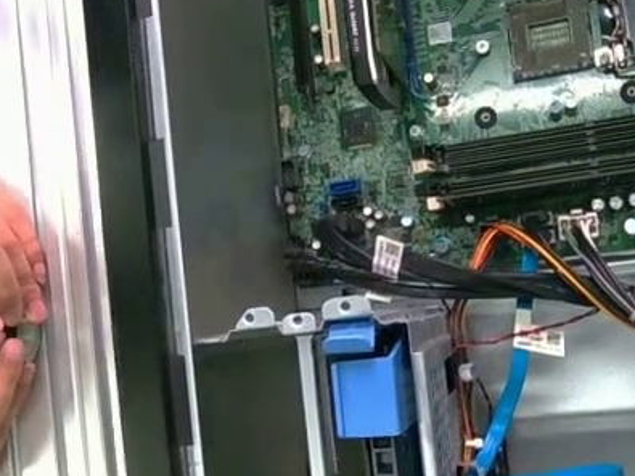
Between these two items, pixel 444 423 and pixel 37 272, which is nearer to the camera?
pixel 444 423

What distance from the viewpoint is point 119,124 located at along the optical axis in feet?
0.765

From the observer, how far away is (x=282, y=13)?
1.279 feet

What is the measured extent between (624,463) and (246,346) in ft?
0.685

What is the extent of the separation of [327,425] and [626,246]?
0.611 feet

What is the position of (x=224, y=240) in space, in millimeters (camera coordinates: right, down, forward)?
(-39, 1, 274)

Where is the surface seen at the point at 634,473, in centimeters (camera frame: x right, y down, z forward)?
(16.8, 12.5, 31.6)

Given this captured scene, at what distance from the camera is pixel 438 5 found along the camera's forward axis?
0.357m

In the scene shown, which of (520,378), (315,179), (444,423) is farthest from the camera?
(315,179)

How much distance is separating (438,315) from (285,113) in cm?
16.9

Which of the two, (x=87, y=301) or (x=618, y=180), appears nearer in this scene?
(x=618, y=180)

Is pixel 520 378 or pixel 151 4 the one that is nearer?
pixel 151 4

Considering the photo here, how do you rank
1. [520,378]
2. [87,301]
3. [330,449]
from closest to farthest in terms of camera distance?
[330,449], [520,378], [87,301]

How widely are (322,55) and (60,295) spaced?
247 millimetres

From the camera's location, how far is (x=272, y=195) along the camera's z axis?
1.163 feet

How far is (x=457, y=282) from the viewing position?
27.8 centimetres

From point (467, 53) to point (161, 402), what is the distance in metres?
0.244

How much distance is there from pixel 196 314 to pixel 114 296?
2.8cm

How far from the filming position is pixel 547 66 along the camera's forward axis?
1.086 feet

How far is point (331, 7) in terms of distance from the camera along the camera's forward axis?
365 mm

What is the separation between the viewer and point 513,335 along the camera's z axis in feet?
0.916

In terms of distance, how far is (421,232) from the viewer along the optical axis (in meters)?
0.349

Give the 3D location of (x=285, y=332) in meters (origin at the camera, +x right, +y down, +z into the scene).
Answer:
(-0.011, 0.033, 0.221)
